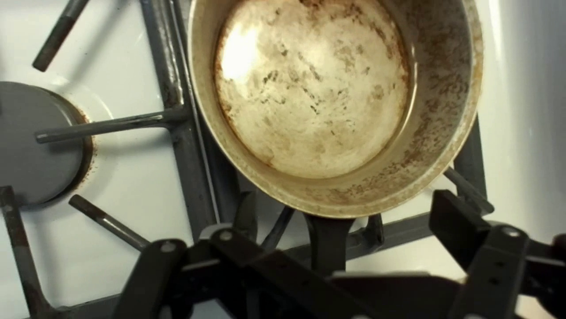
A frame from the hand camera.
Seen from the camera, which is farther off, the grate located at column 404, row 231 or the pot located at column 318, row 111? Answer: The grate.
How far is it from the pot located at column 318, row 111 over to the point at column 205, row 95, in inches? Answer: 3.3 inches.
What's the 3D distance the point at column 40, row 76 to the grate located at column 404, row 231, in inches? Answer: 11.8 inches.
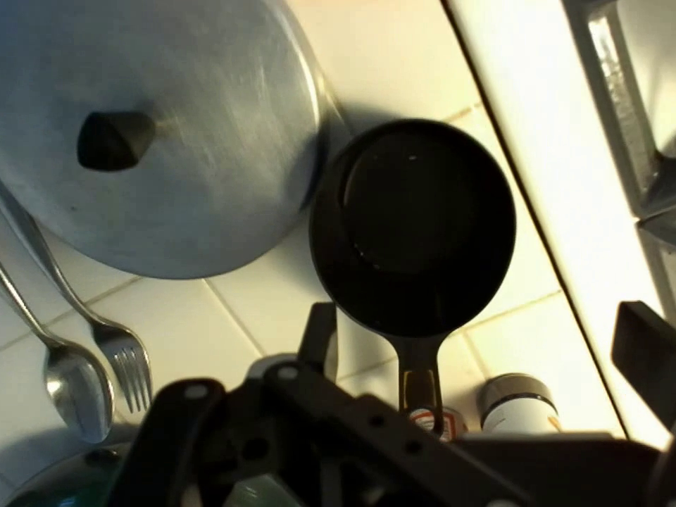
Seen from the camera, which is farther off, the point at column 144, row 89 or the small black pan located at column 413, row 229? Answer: The small black pan located at column 413, row 229.
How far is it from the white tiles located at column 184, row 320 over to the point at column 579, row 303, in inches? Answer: 8.9 inches.
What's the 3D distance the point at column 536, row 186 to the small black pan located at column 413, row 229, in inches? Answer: 2.6 inches.
